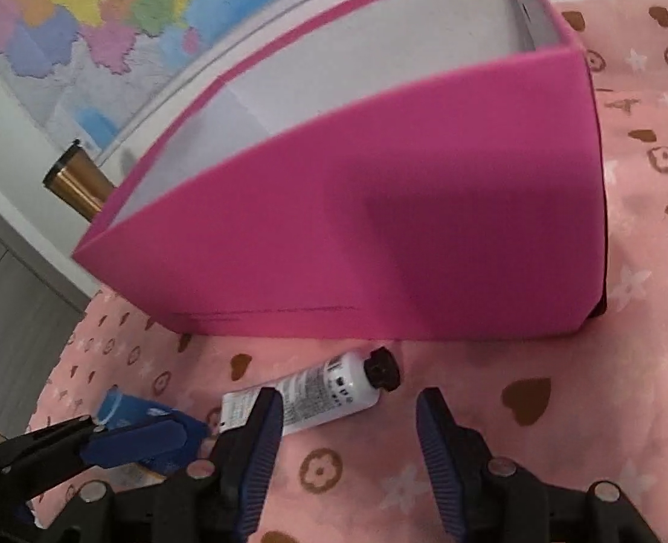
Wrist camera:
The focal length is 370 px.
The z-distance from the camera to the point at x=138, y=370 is 276 millimeters.
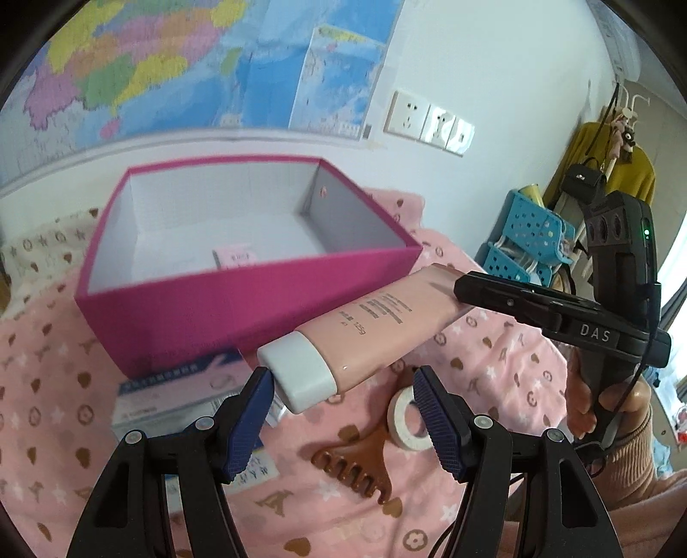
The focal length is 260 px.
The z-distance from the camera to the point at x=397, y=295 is 171 millimeters.
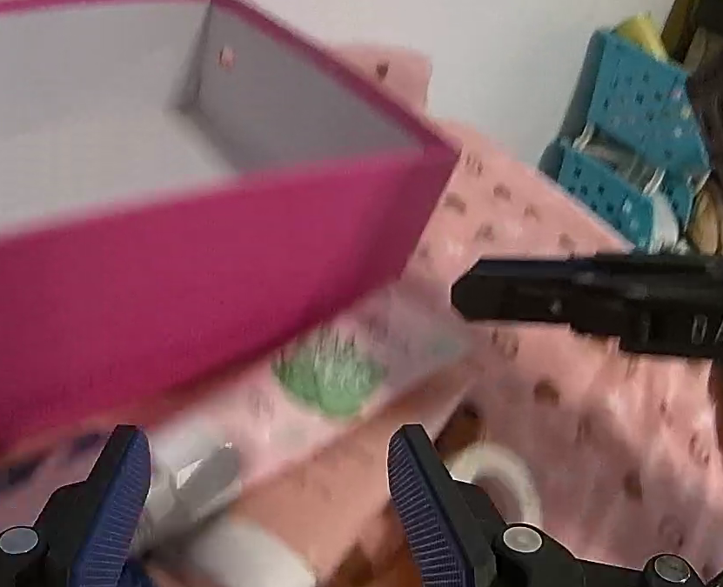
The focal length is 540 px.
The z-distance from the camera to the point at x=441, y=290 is 318 millimeters.
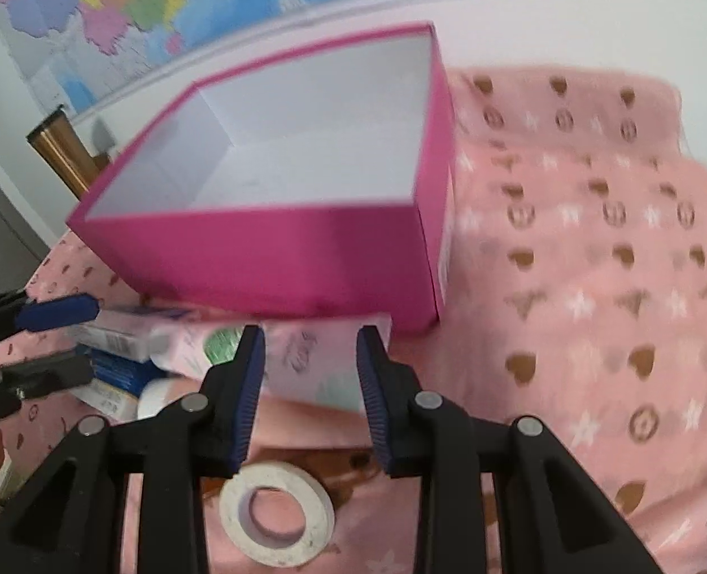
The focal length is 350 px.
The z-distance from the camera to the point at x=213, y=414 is 75 millimeters.
